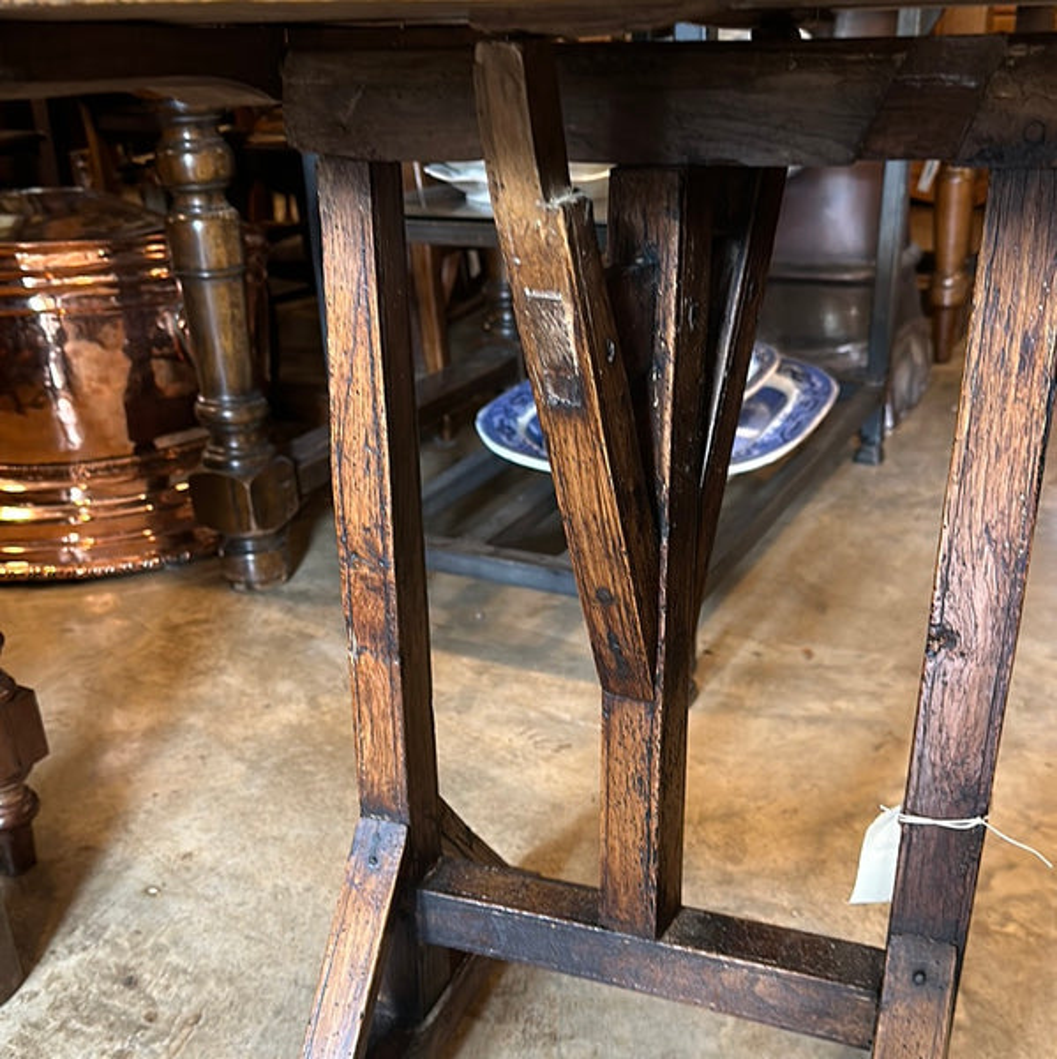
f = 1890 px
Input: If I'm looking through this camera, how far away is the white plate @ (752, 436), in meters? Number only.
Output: 2.294
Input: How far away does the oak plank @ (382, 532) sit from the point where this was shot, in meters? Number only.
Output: 1.326
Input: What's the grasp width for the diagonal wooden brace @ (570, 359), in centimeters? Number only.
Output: 5.6
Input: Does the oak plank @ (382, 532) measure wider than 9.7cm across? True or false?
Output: false
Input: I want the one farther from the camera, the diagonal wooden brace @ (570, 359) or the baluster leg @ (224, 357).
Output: baluster leg
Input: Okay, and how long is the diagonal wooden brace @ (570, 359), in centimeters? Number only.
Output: 40.2
